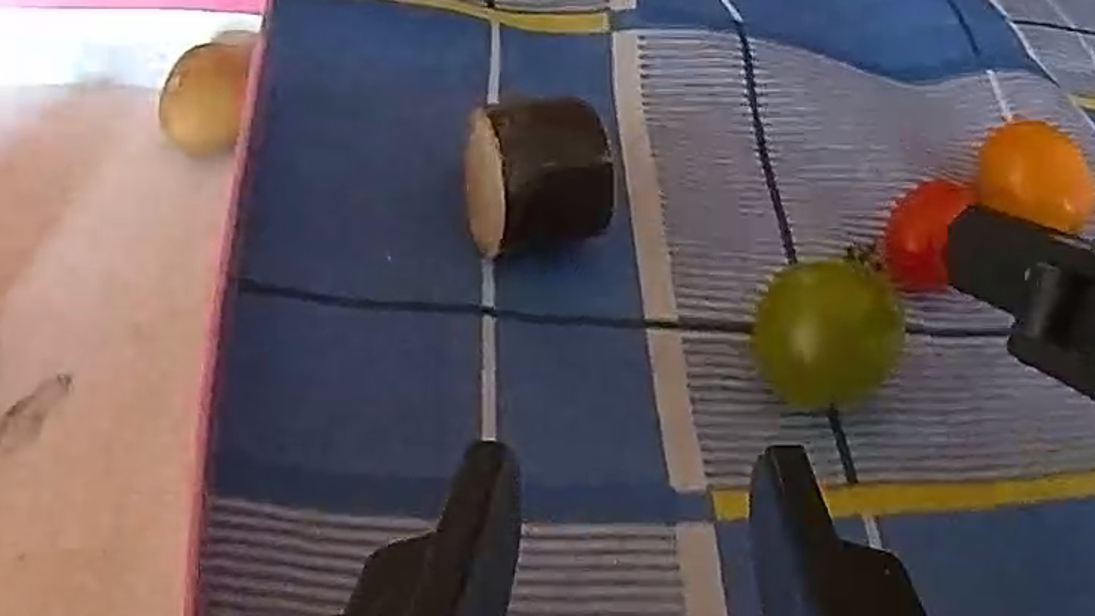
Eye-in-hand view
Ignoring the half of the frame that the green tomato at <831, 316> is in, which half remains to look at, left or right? left
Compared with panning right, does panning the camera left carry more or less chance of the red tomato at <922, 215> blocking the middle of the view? less
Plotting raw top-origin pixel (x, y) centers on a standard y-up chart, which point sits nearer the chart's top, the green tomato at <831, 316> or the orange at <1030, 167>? the green tomato
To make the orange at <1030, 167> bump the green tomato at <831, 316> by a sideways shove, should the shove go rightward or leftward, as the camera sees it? leftward
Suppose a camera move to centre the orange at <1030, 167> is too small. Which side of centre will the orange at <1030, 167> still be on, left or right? right
